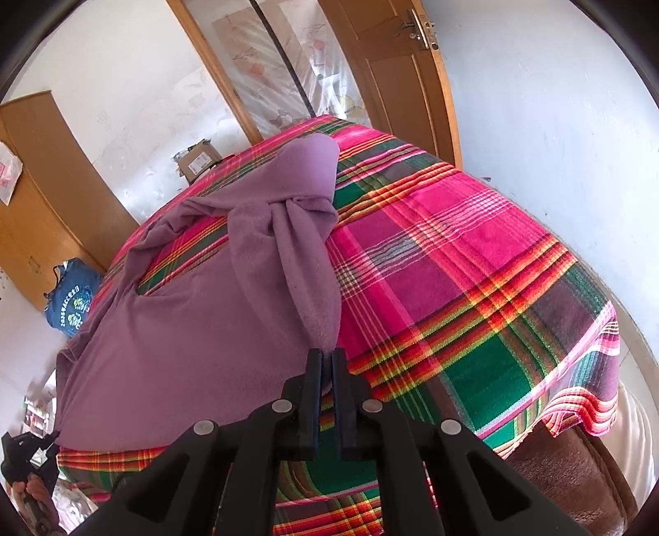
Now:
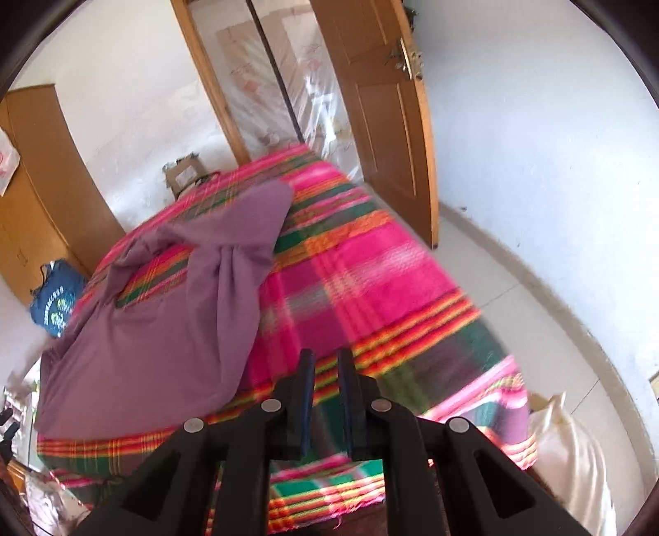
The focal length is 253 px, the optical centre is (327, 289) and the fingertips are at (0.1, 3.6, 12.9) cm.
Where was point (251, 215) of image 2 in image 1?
[300, 166]
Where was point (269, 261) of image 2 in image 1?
[332, 214]
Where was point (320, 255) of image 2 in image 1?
[392, 204]
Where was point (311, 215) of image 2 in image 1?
[365, 169]
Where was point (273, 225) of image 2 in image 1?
[329, 175]
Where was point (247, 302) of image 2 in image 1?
[320, 256]
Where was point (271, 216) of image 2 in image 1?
[324, 166]
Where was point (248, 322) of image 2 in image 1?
[327, 278]
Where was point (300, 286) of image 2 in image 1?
[378, 238]
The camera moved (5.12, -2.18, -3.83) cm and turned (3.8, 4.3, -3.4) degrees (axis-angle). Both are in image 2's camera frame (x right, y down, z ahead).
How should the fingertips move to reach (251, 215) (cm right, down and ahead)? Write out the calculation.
Match in image 1: (300, 166)
Lens distortion: too large to triangulate
Estimated depth ~ 28.0 cm
Right of the camera ~ -9.0 cm
Down from the camera ~ -8.7 cm
From the fingertips = (right, down, depth) - fingertips = (-9.0, -8.7, 28.0) - (0.1, 3.6, 12.9) = (-9.1, -12.3, 15.1) cm
Would closing now pinch that exact spot? no
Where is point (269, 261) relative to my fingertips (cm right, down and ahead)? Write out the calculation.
Match in image 1: (332, 214)
Lens distortion: small
Corrected for the turn = (332, 214) rotated by (-3.8, -4.3, 3.4) degrees = (317, 232)
Disparity in x = 317 - 269 = 48 px
Pixels from centre = 317 - 327 = -10 px
Depth = (focal length * move right - pixels from centre * move ahead) / disparity = (253 * 5.12 - (-10) * (-3.83)) / 48 = (1295.36 - 38.3) / 48 = 1257.06 / 48 = 26.2 cm
Right of the camera = (x - centre x) * depth / focal length = (269 - 327) * 26.2 / 253 = -6.0 cm
Down from the camera = (y - centre y) * depth / focal length = (261 - 289) * 26.2 / 253 = -2.9 cm
From the fingertips = (right, down, depth) - fingertips = (-6.0, -2.9, 26.2) - (0.1, 3.6, 12.9) = (-6.1, -6.5, 13.3) cm
Would closing now pinch that exact spot? no
